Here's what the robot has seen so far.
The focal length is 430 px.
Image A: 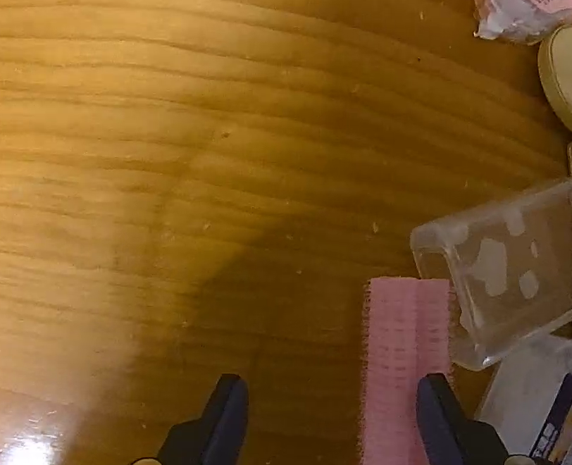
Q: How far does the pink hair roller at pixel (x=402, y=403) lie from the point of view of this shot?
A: 116 mm
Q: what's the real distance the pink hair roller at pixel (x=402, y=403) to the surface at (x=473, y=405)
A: 45 mm
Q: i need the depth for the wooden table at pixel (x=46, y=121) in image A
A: 129 mm
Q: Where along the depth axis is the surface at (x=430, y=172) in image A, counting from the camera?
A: 144 mm
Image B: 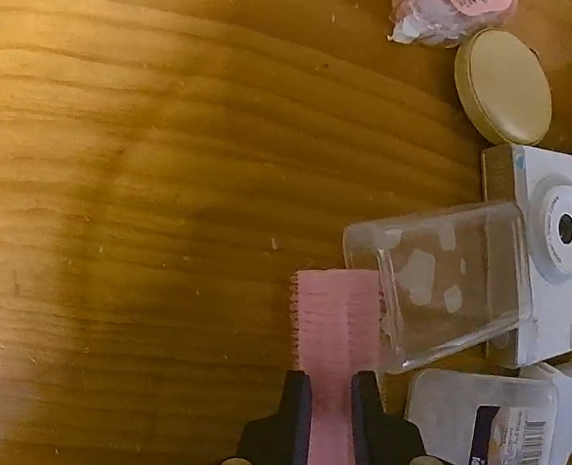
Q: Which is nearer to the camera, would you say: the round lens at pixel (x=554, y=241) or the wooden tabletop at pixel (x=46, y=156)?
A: the wooden tabletop
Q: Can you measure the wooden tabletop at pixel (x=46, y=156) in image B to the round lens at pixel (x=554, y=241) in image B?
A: 183 mm
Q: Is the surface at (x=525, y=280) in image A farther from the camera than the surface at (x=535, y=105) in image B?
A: no
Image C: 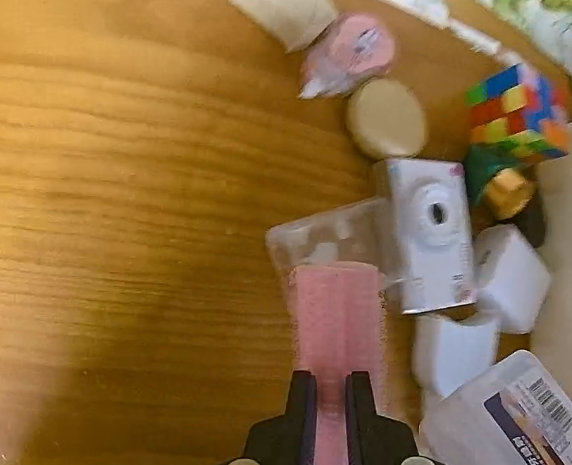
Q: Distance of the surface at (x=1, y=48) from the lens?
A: 185 mm
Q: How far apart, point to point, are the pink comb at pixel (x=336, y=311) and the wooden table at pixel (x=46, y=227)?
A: 149 mm
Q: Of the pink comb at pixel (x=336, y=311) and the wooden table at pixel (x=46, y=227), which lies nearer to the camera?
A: the pink comb
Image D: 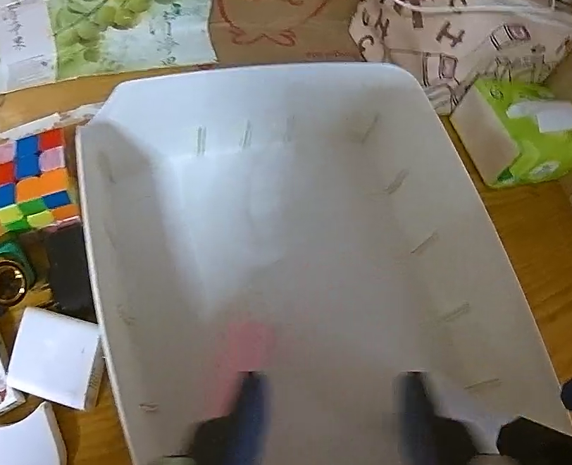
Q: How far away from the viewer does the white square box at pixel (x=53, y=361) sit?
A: 225 mm
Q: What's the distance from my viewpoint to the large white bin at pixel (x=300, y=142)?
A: 369 mm
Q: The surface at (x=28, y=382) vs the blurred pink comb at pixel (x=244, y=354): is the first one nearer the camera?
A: yes
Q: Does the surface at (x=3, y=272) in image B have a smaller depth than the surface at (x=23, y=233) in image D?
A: yes
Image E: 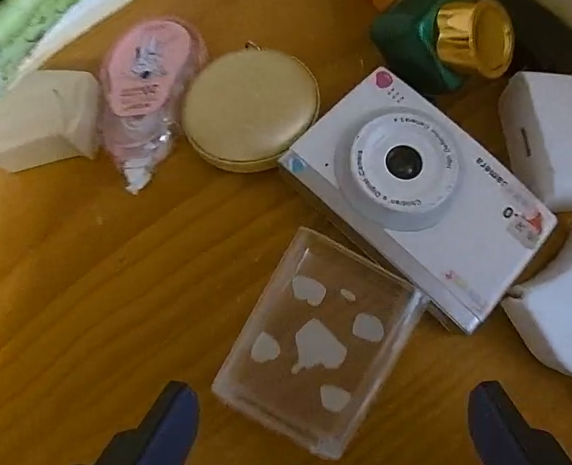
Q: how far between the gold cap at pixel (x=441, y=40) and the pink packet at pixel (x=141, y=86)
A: 118 mm
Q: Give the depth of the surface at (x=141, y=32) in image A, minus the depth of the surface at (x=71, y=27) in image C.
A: -67 mm
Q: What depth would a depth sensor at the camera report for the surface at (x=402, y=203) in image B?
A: 154 mm
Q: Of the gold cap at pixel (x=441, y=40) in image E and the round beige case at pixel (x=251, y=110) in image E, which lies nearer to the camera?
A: the gold cap
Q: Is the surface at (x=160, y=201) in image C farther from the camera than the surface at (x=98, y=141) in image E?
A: yes
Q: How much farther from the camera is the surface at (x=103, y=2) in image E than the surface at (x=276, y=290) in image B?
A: 64 mm
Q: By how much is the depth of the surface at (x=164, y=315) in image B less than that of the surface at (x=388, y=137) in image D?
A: 228 mm
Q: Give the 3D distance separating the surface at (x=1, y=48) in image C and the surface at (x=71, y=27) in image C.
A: 42 mm
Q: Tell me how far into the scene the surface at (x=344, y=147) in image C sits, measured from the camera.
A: 253 mm
